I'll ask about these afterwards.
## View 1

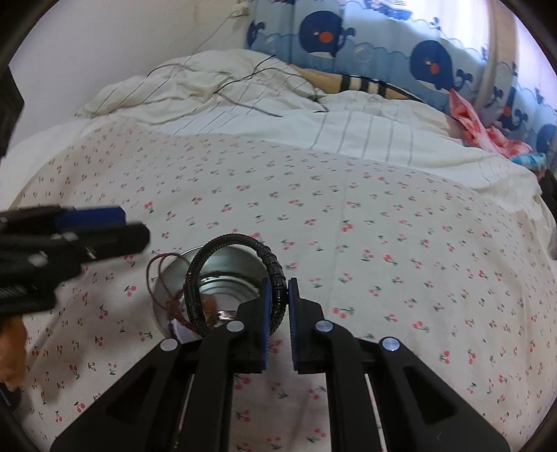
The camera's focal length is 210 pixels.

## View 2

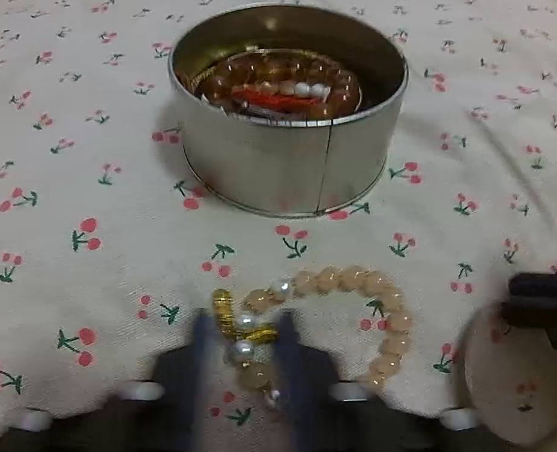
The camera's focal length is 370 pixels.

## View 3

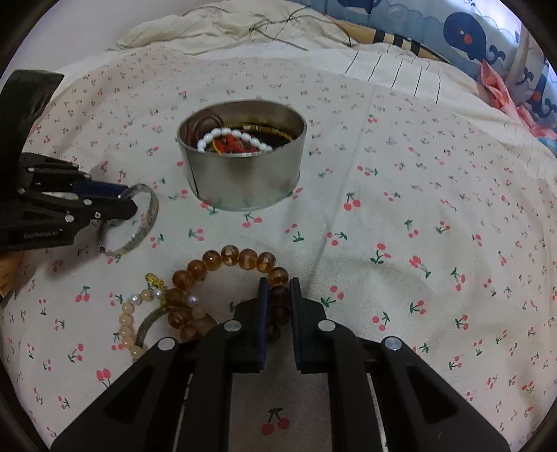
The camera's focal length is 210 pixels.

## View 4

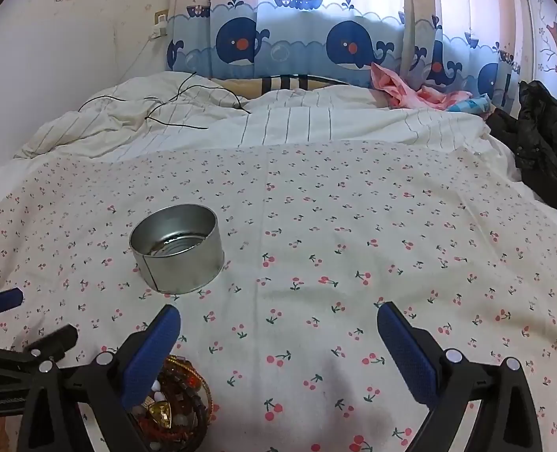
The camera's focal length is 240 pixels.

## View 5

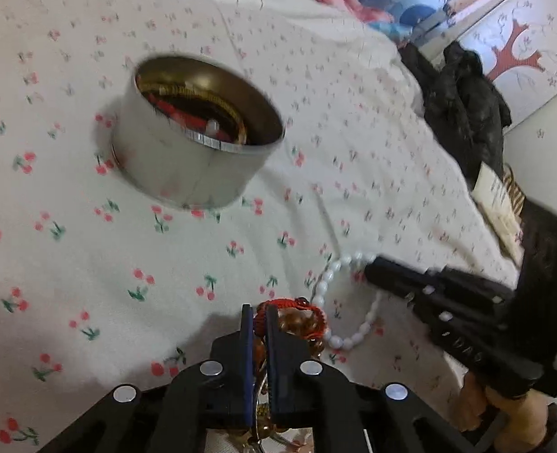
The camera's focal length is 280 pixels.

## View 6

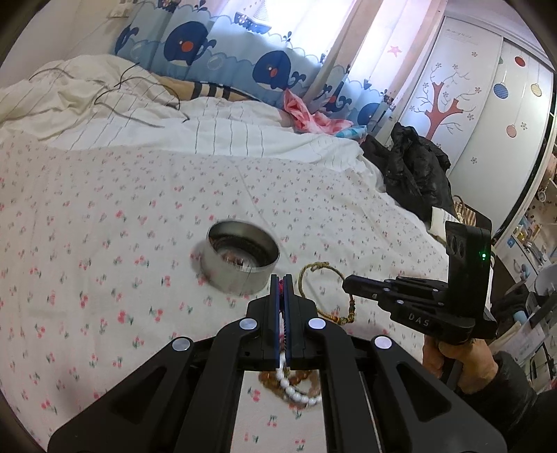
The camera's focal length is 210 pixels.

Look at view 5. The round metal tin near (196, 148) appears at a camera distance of 0.116 m.
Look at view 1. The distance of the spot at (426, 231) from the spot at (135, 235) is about 0.318 m.
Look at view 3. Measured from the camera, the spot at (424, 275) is 0.114 m away.
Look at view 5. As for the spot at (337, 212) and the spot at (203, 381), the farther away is the spot at (337, 212).
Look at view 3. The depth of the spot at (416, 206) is 0.144 m.
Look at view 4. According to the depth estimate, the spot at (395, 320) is 0.089 m from the camera.
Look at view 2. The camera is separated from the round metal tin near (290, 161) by 0.123 m.
